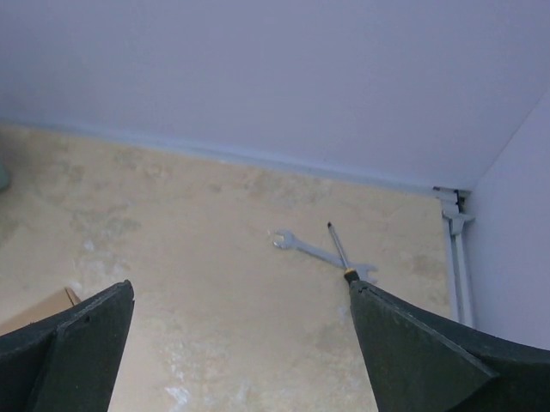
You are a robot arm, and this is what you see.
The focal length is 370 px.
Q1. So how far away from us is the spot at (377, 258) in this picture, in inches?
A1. 23.9 in, roughly.

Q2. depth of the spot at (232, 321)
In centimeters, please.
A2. I'd say 52.9 cm.

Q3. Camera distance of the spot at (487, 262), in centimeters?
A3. Depth: 59.7 cm.

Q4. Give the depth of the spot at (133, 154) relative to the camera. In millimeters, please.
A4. Approximately 728 mm.

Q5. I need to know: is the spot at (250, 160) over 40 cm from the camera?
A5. yes

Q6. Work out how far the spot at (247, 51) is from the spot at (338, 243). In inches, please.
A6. ~13.3 in

